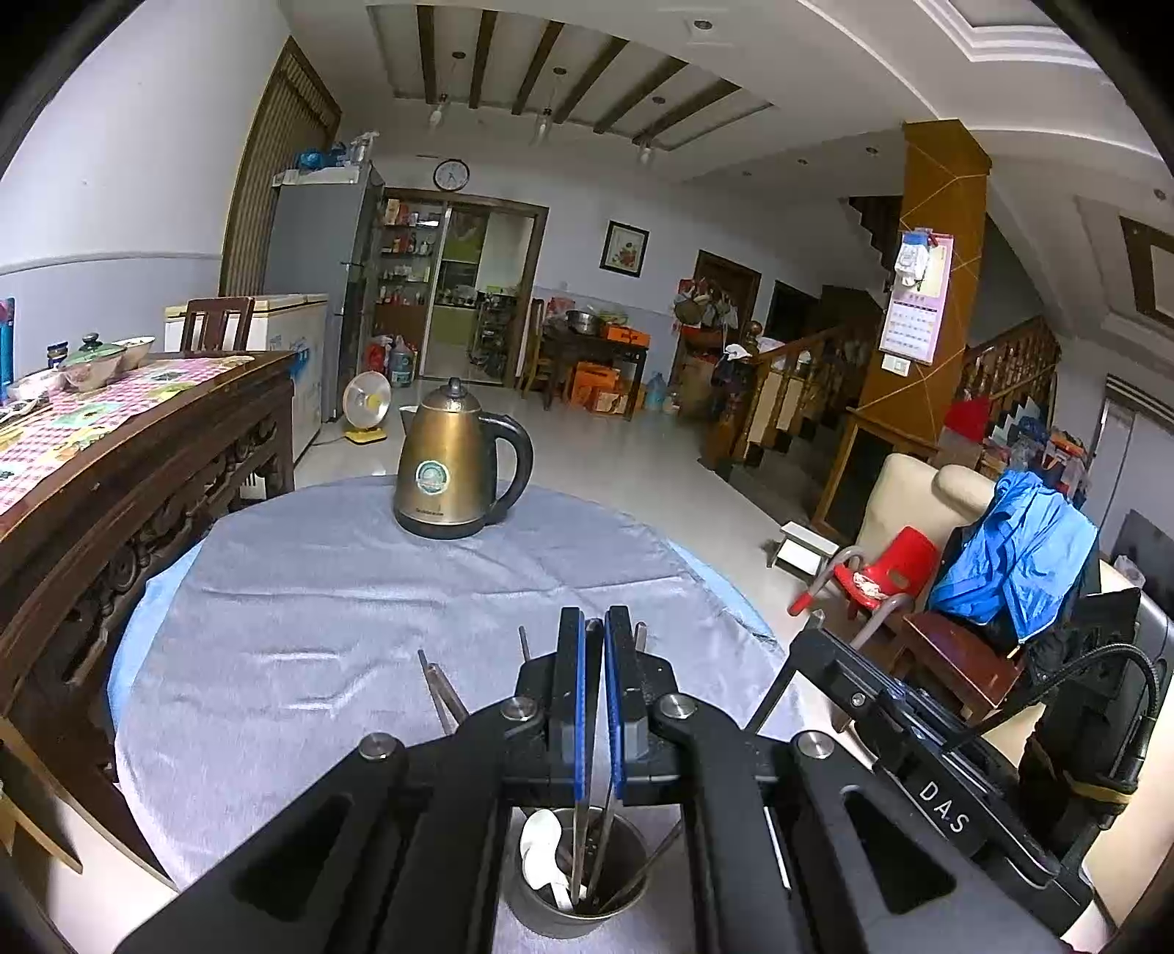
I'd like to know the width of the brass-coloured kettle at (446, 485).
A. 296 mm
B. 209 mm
B.
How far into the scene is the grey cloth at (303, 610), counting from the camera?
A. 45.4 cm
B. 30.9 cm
A.
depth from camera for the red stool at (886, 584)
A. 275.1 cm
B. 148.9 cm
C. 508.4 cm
B.
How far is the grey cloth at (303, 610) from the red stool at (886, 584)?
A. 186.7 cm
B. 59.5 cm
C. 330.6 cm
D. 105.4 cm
A.
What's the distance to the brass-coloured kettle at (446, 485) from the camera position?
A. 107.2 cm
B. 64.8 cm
B.
